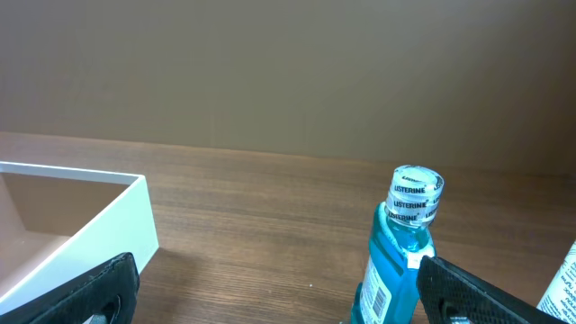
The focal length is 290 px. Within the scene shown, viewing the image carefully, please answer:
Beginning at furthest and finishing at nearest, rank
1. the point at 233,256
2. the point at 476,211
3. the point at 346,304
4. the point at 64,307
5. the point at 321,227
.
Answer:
the point at 476,211 → the point at 321,227 → the point at 233,256 → the point at 346,304 → the point at 64,307

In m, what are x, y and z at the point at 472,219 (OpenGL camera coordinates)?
(0.288, -0.089, -0.444)

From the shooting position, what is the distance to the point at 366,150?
61.6cm

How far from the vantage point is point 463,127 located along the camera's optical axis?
0.572 metres

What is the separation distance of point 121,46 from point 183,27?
139mm

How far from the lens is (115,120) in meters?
0.647

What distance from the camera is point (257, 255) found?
0.358 metres

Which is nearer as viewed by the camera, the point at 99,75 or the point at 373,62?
the point at 373,62

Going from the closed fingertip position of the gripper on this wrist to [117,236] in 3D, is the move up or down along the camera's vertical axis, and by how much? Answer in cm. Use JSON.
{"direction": "down", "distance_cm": 3.8}

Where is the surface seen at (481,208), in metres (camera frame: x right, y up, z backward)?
(0.321, -0.077, -0.473)

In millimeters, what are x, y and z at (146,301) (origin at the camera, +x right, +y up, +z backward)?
(-141, -142, -293)

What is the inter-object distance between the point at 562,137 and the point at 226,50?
0.668 meters

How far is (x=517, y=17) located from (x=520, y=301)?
603 mm

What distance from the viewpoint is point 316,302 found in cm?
29.9

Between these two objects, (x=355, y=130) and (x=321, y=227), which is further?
(x=355, y=130)

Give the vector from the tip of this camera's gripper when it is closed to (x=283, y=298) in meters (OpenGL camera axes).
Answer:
(-0.002, -0.108, -0.209)

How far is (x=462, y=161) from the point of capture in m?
0.603

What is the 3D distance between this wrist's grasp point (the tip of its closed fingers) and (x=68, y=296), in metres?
0.057

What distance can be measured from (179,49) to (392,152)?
476 millimetres

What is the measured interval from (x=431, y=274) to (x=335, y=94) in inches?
20.20

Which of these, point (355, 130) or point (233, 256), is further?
point (355, 130)

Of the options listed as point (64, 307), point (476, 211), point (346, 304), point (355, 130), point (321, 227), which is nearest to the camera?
point (64, 307)

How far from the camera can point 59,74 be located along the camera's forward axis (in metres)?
0.613

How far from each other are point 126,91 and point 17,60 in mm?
238

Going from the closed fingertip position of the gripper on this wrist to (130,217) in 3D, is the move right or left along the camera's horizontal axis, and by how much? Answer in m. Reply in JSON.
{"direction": "left", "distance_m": 0.158}

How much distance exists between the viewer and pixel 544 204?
48.9cm

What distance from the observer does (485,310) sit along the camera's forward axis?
0.066 m
